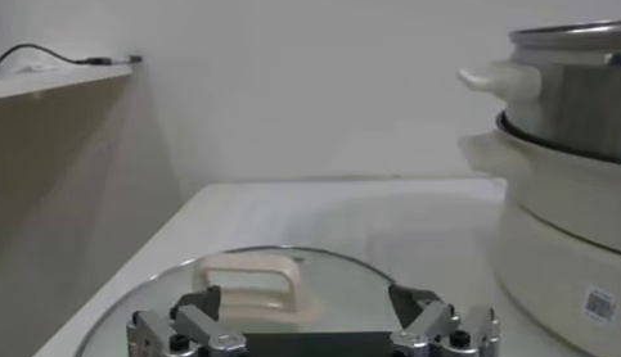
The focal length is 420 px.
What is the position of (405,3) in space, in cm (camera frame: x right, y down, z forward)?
(13.2, -24.6, 61.0)

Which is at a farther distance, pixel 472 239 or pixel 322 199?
pixel 322 199

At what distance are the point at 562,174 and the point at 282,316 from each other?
0.22 metres

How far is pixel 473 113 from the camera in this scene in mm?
646

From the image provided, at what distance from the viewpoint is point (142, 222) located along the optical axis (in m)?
0.76

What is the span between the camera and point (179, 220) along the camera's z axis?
1.890 feet

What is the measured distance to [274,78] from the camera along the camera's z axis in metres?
0.66

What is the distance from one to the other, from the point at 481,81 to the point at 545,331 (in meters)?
0.20

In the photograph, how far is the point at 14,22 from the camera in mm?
680

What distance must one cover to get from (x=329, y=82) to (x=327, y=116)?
51 millimetres

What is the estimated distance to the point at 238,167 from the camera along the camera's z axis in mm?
714

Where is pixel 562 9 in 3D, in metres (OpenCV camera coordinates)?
(0.333, -0.224, 0.586)

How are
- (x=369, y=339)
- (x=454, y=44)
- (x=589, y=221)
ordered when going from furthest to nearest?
(x=454, y=44), (x=589, y=221), (x=369, y=339)

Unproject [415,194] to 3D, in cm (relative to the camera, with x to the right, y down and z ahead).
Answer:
(15.0, 2.4, 62.0)

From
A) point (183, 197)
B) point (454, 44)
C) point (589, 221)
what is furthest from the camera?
point (183, 197)

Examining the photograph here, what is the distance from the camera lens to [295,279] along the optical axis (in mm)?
314

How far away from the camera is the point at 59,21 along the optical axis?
2.202 ft

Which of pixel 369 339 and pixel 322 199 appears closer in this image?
pixel 369 339

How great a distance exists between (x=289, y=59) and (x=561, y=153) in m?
0.45

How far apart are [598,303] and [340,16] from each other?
0.49 meters

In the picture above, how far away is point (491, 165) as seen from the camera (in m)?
0.33

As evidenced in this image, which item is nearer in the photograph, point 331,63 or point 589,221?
point 589,221

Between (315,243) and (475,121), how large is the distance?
0.33 m
